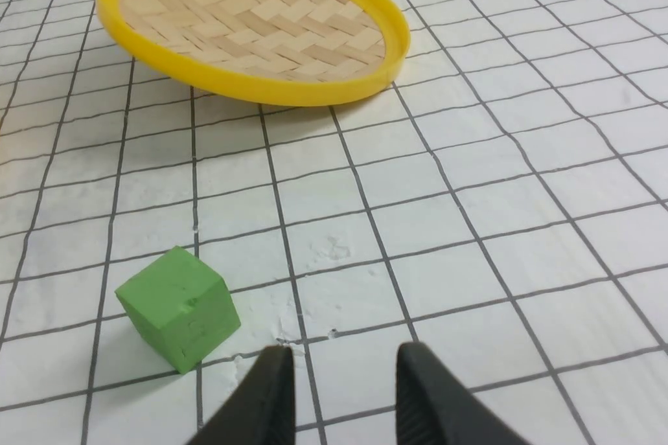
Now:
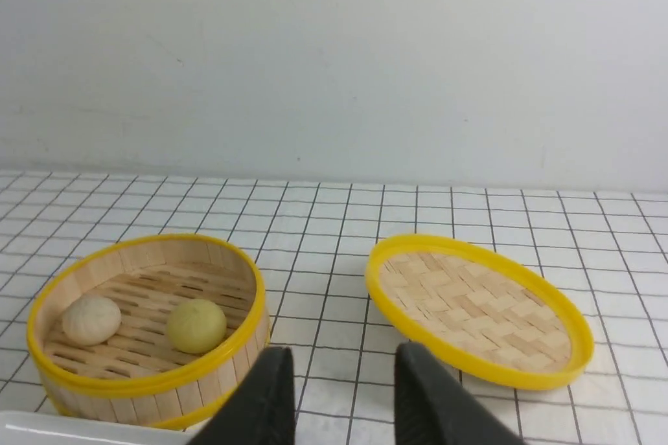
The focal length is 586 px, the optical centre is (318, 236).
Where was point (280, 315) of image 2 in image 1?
[13, 105]
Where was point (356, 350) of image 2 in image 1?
[119, 111]
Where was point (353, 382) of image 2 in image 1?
[118, 141]
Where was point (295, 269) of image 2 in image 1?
[31, 58]
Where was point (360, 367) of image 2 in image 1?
[127, 126]
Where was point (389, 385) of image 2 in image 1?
[168, 131]
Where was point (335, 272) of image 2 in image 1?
[87, 47]
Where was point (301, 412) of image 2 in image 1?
[47, 188]
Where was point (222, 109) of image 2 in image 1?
out of view
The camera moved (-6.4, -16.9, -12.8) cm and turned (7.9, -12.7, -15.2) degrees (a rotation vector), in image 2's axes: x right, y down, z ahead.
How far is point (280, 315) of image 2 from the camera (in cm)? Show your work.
Match in image 1: (13, 105)
Lens distortion: small
Without the rotation = (13, 105) rotated by (-7.9, 12.7, 15.2) degrees = (197, 143)
Disparity in y = 143 - 315 = -172 px
Pixels from centre = 143 - 236 = -93 px
Depth = (focal length · move down - pixels from centre · move ahead) / disparity = (586 · (-16.9) - (-93) · (-12.8)) / (-172) = (-9903.4 - 1190.4) / (-172) = -11093.8 / (-172) = 64.5 cm
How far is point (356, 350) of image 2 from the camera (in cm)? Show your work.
Match in image 1: (119, 111)
Lens distortion: small
Without the rotation = (119, 111) rotated by (-7.9, 12.7, 15.2) degrees = (284, 169)
Disparity in y = 169 - 350 = -181 px
Pixels from centre = 169 - 236 = -67 px
Depth = (focal length · move down - pixels from centre · move ahead) / disparity = (586 · (-16.9) - (-67) · (-12.8)) / (-181) = (-9903.4 - 857.6) / (-181) = -10761 / (-181) = 59.5 cm
